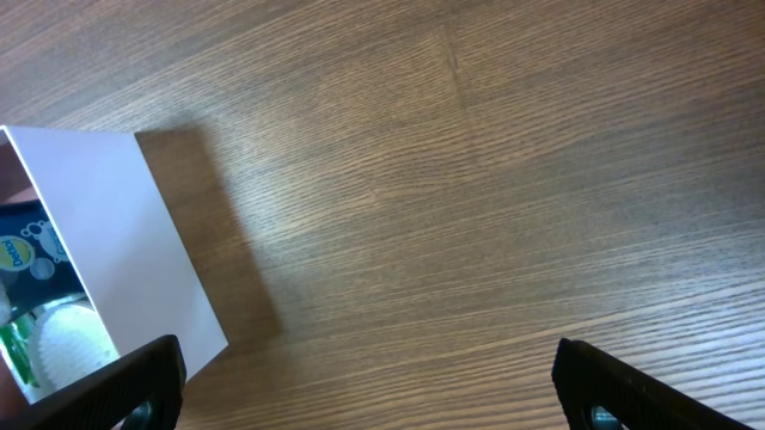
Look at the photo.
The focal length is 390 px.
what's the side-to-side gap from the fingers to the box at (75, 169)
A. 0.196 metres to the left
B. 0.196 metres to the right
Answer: A
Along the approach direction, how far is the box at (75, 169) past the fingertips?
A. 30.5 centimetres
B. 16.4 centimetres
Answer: B
